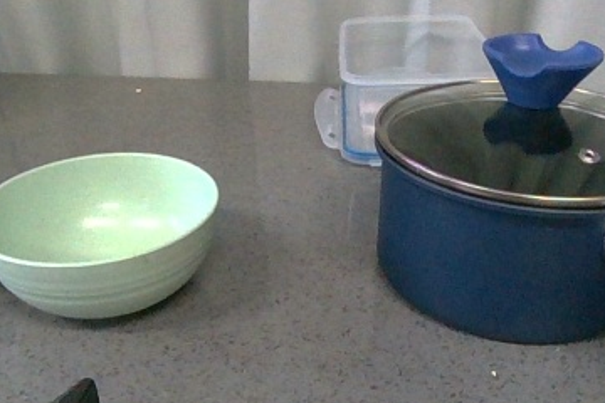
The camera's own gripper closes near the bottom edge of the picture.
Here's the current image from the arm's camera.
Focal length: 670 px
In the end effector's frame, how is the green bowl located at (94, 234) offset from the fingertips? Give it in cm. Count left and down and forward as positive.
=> [14.4, 13.4, 29.4]
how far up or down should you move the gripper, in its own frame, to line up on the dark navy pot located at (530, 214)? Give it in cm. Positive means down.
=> 6.8
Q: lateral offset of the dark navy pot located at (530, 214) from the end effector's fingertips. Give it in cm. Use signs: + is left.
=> -9.2
